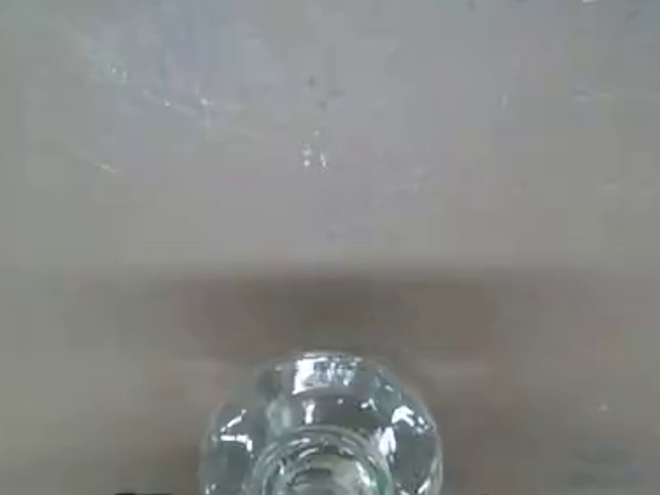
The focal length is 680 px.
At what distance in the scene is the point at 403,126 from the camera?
0.25m

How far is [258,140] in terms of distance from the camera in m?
0.25

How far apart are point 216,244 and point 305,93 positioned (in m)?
0.06

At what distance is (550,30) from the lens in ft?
0.80

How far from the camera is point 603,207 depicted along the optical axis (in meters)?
0.25

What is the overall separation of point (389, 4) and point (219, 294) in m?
0.12

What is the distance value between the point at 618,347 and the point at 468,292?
6.2cm

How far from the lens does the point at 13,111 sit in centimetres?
24.6

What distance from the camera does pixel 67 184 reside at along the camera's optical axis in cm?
24.7

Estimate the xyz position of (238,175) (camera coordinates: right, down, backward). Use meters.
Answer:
(-0.032, -0.025, -0.247)

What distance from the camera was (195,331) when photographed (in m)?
0.25

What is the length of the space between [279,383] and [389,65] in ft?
0.39

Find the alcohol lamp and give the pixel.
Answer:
(321, 464)

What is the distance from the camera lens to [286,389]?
0.23m

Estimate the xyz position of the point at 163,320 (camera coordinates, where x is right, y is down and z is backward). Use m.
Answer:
(-0.061, 0.028, -0.251)
